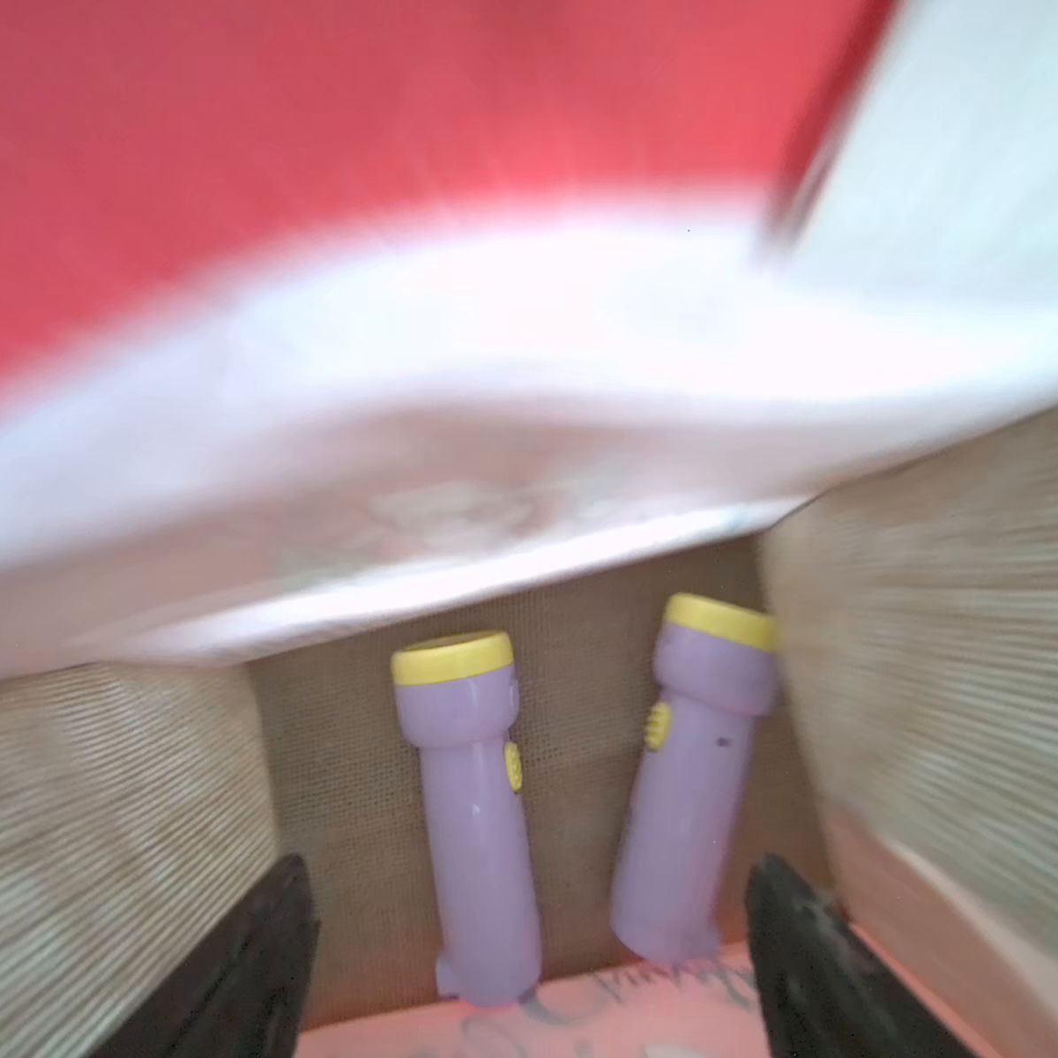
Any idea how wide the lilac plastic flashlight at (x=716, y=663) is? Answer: 0.037 m.
